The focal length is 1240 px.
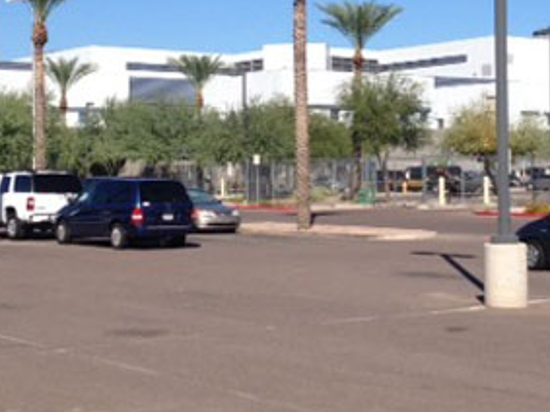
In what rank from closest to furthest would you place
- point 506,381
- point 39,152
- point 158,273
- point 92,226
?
1. point 506,381
2. point 158,273
3. point 92,226
4. point 39,152

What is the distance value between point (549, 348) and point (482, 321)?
2349 mm

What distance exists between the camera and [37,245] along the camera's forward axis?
32242 mm

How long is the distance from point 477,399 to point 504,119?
25.9 feet

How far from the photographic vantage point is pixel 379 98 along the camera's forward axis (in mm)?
66771

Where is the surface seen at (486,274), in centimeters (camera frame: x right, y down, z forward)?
(297, 97, 1732)

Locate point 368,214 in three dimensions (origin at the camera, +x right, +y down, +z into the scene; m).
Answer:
(3.68, 0.34, 48.69)

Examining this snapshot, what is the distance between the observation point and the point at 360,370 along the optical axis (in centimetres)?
1226

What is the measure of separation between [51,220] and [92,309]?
17.6 metres

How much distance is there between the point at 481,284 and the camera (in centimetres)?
2067

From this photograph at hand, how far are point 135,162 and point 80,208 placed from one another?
122 ft

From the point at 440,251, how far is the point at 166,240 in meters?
7.22

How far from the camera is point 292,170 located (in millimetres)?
68862

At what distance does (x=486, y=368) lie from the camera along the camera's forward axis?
485 inches

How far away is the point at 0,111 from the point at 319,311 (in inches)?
1594

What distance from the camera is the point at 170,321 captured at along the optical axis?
53.0 feet

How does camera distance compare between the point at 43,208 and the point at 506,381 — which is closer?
the point at 506,381

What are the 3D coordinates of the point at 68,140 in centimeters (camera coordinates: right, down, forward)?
(-1071, -340, 6461)

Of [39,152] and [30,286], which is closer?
[30,286]

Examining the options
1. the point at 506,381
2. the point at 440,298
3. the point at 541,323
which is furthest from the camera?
the point at 440,298

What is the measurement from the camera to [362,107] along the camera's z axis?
218ft

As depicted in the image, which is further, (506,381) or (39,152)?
(39,152)

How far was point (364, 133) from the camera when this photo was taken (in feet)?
220
